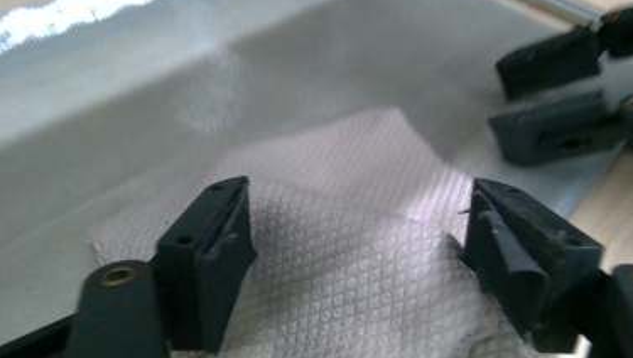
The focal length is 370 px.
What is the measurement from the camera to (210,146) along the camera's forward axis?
0.511ft

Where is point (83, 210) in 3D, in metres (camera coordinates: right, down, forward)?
(-0.083, 0.011, 0.132)

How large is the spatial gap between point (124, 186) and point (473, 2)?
25.9 cm

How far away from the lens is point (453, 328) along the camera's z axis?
8.5 cm

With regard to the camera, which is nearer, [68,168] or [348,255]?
[348,255]

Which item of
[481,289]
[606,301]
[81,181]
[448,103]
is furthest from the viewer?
[448,103]

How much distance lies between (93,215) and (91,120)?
0.161 ft

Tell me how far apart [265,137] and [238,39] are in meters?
0.076

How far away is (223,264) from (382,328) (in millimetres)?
42

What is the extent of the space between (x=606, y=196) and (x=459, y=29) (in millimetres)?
136

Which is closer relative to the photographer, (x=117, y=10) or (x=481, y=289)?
(x=481, y=289)

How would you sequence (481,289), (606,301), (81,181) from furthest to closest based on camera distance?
(81,181) > (481,289) > (606,301)

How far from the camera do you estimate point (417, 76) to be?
200 millimetres

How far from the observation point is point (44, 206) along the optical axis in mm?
132

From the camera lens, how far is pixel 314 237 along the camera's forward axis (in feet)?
0.319

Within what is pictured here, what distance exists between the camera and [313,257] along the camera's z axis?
0.096m

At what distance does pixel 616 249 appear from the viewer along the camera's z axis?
0.143 metres

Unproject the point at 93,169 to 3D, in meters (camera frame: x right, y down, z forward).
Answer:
(-0.085, -0.004, 0.143)

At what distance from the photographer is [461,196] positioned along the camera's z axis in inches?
5.07

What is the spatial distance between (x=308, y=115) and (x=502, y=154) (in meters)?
0.092

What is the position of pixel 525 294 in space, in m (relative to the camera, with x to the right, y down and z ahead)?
(0.041, 0.023, 0.069)

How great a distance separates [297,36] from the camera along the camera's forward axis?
212 mm

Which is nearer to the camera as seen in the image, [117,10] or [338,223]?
[338,223]
